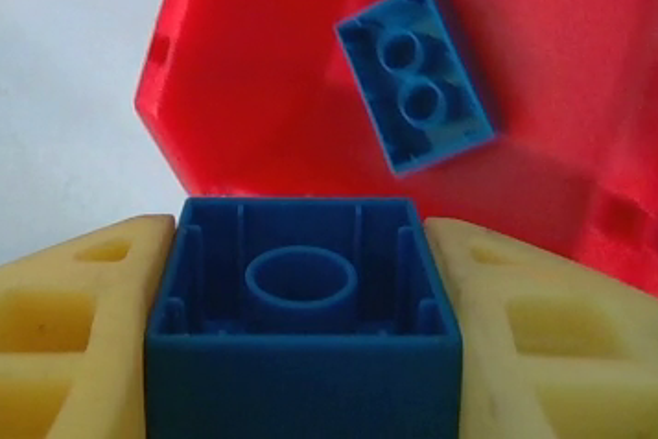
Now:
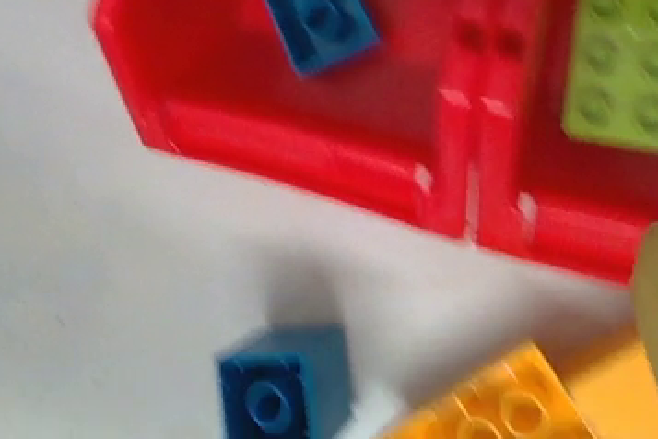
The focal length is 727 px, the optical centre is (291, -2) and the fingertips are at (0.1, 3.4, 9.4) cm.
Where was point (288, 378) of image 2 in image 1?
out of view
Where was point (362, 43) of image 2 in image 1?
[473, 136]
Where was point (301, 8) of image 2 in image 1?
[397, 88]
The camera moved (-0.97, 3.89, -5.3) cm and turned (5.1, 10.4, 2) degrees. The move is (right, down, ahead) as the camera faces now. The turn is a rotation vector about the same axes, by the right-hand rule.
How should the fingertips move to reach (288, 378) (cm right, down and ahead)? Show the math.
Same point in image 1: out of view, so can't triangulate
Depth by eye ≈ 23.0 cm
Right of the camera = (x - centre x) * depth / focal length = (288 - 291) * 23.0 / 727 = -0.1 cm
Down from the camera = (y - centre y) * depth / focal length = (378 - (-2)) * 23.0 / 727 = 12.0 cm
From the fingertips = (right, down, depth) - fingertips = (-0.1, 12.0, 23.0) - (0.1, 3.4, 9.4) = (-0.2, 8.6, 13.6) cm
Is that point where the fingertips would close? no
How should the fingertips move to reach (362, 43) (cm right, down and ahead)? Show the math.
Same point in image 1: (473, 136)
Lens distortion: small
Without the rotation = (473, 136) rotated by (-5.1, -10.4, -2) degrees = (345, 195)
Disparity in y = 195 - 43 = 152 px
Pixels from centre = 195 - (-2) = 197 px
Depth = (focal length * move down - pixels from centre * move ahead) / disparity = (727 * 3.89 - 197 * (-5.3)) / 152 = (2828.03 - (-1044.1)) / 152 = 3872.13 / 152 = 25.5 cm
Right of the camera = (x - centre x) * depth / focal length = (362 - 291) * 25.5 / 727 = 2.5 cm
Down from the camera = (y - centre y) * depth / focal length = (43 - (-2)) * 25.5 / 727 = 1.6 cm
From the fingertips = (right, down, depth) - fingertips = (2.5, 1.6, 25.5) - (0.1, 3.4, 9.4) = (2.4, -1.8, 16.1) cm
Is that point where the fingertips would close? no
